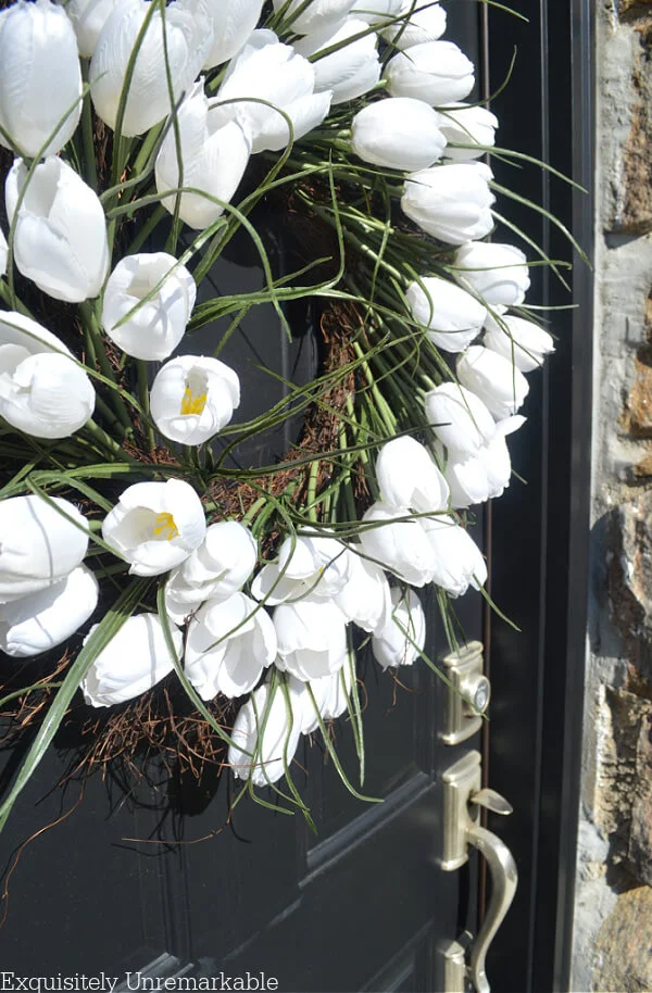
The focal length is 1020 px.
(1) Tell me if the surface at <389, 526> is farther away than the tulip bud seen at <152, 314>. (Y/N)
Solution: Y
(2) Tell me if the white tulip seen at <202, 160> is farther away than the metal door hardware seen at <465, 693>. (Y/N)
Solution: N
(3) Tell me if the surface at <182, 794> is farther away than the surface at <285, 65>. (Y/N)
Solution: Y
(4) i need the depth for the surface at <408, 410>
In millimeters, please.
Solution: 574
